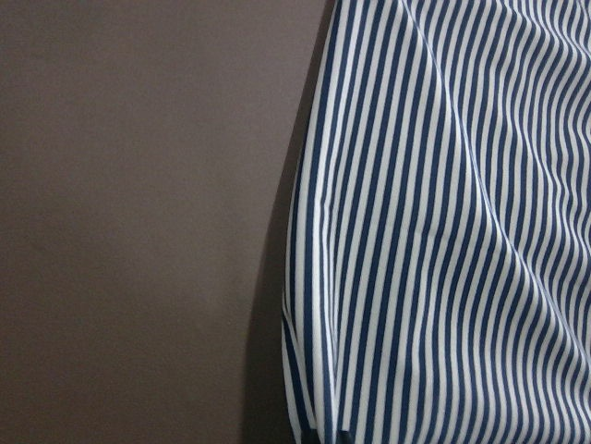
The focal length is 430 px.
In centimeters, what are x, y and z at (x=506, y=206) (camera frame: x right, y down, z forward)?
(10.4, -0.9, 21.2)

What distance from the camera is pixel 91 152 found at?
15.3cm

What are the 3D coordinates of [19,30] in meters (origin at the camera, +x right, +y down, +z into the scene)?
(-0.097, -0.068, 0.150)

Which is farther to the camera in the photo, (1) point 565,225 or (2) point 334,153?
(1) point 565,225

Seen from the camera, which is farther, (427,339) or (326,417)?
(427,339)

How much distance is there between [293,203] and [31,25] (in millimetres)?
114

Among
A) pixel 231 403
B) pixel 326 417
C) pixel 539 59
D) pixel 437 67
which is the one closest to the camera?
pixel 326 417

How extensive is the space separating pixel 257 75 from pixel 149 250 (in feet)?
0.273

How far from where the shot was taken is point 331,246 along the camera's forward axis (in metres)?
0.179

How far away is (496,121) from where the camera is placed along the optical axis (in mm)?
217

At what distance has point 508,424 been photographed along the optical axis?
0.191 m

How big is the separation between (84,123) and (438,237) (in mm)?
152

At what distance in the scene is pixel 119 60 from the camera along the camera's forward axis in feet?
0.525

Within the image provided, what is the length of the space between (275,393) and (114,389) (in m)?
0.058

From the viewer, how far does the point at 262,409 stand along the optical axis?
0.532ft

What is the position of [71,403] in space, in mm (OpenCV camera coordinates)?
(-74, 59, 142)

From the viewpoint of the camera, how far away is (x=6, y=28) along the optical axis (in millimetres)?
149

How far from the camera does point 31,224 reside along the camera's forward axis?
0.473ft

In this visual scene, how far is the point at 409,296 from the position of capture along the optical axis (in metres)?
0.187

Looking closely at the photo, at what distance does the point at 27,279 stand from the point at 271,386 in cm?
9.3

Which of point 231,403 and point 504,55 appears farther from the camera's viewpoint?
point 504,55

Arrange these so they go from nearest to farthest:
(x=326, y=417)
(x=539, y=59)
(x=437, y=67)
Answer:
(x=326, y=417) < (x=437, y=67) < (x=539, y=59)

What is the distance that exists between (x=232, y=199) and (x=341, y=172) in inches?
1.94
